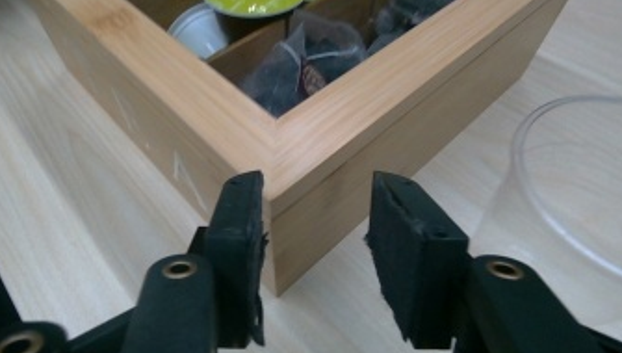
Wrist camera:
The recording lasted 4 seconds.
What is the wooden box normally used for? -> Storing small items
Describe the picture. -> A black two-fingered gripper is in front of the corner of an open wooden box holding dark mesh bags and small containers, on a pale wood-grain surface with a clear round object to the right.
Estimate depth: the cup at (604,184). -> 161mm.
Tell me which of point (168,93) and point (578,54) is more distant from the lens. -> Point (578,54).
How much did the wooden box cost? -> Can't tell from the photo
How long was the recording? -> 4 seconds
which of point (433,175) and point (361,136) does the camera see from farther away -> Point (433,175).
